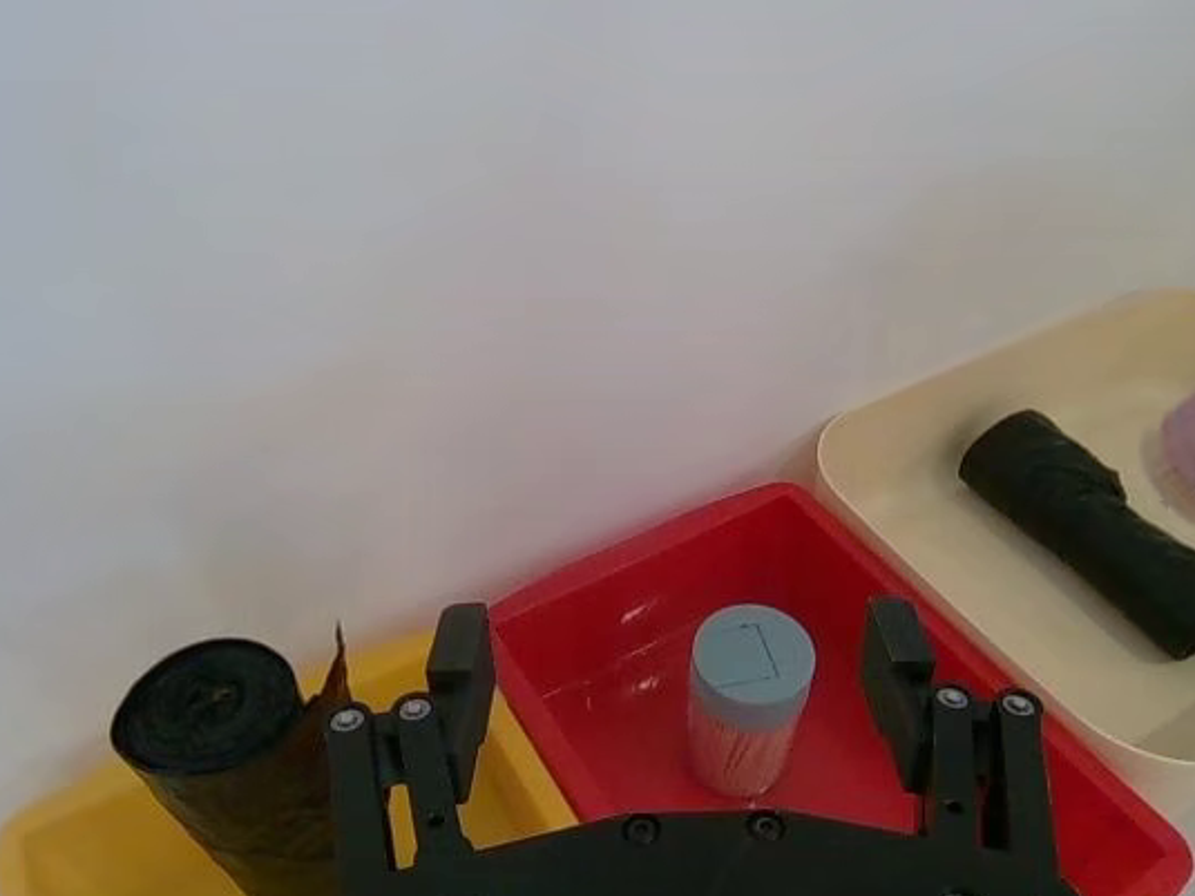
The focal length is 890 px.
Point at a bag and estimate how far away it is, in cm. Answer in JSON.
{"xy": [1100, 528], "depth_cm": 48.1}
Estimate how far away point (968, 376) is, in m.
0.52
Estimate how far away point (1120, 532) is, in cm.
47.6
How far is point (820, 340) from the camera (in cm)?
43.6
